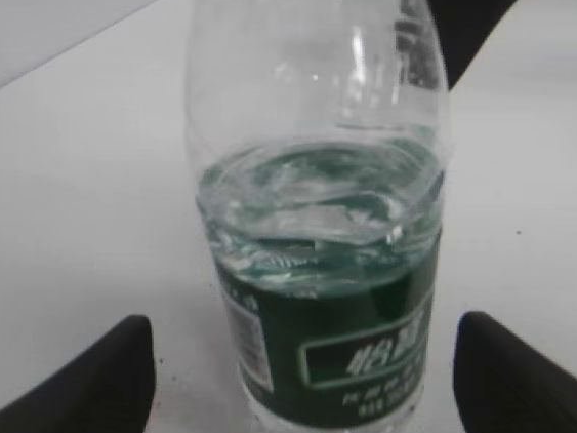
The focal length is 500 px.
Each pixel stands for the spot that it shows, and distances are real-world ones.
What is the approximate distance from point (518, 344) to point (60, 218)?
24.3cm

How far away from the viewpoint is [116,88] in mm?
419

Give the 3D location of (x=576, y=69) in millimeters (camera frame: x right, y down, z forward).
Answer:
(210, -107, 367)

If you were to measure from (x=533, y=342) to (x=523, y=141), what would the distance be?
150mm

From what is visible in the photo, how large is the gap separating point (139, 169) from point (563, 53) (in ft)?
1.083

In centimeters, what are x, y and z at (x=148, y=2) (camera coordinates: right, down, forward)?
(-17.5, -26.6, 62.7)

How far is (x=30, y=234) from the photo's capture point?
264 millimetres

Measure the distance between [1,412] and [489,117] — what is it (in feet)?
1.011

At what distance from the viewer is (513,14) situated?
1.555 feet

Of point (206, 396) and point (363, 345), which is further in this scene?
point (206, 396)

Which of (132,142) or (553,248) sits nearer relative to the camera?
(553,248)

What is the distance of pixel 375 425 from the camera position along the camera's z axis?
142 mm

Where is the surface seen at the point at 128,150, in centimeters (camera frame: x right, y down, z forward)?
(-10.5, -4.3, 33.2)

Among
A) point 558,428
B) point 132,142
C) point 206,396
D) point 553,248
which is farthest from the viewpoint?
point 132,142

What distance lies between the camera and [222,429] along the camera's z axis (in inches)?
6.59

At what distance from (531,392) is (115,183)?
26.3 cm

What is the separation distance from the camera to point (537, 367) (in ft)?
0.303

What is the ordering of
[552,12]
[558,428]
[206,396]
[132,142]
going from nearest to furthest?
[558,428]
[206,396]
[132,142]
[552,12]

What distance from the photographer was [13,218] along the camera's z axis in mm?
277

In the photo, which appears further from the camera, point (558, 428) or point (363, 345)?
point (363, 345)

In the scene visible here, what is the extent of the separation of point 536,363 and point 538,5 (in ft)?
1.645

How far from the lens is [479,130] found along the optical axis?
306 millimetres

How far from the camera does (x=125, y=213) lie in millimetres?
274
